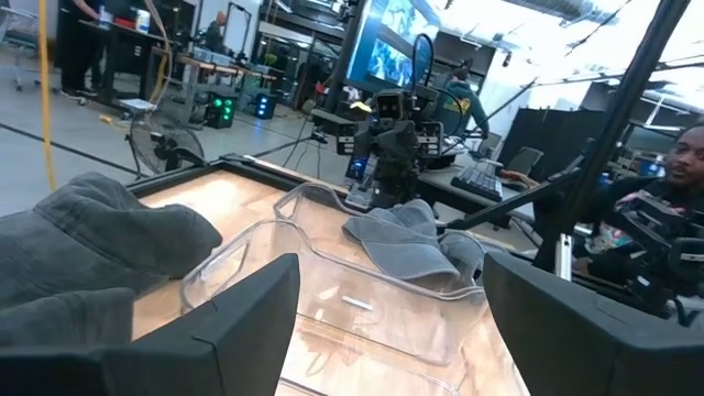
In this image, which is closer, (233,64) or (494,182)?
(494,182)

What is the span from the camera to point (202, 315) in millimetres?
68

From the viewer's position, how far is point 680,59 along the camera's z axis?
3840 millimetres

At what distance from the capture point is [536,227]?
819 millimetres

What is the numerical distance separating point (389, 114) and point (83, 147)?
320.0cm

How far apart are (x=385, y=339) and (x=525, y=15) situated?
5404mm

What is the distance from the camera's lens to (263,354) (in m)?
0.077

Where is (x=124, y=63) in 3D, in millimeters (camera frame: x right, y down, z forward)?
(-2631, -1585, 4036)

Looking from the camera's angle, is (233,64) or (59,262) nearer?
(59,262)

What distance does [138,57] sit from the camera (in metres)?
4.141

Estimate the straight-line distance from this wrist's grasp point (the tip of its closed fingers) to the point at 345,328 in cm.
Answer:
31.5

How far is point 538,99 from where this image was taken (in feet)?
16.380

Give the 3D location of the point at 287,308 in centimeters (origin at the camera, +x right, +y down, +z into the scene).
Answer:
(-1.8, 2.8, 9.3)

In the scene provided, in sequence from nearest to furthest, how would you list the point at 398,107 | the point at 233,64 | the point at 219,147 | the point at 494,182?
the point at 398,107 → the point at 494,182 → the point at 219,147 → the point at 233,64

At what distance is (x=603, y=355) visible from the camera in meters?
0.062

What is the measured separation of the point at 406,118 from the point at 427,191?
0.502m

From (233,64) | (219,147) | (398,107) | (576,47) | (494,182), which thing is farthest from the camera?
(233,64)

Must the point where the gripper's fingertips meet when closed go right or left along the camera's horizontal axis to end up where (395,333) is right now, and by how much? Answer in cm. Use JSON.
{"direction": "right", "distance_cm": 3.8}

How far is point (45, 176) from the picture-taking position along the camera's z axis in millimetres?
2261

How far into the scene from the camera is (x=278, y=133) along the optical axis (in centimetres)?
564.1

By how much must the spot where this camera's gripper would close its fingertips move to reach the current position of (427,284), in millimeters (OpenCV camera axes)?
(100, 106, 429)

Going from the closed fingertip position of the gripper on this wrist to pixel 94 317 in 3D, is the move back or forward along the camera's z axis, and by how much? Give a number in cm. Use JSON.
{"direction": "forward", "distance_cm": 14.4}

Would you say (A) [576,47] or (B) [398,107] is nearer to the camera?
(B) [398,107]

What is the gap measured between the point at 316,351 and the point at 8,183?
263.3 centimetres

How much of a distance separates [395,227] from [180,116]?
15.356 feet

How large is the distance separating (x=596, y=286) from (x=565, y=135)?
14.247ft

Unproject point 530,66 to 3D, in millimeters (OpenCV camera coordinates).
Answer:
(2412, -1852, 4845)
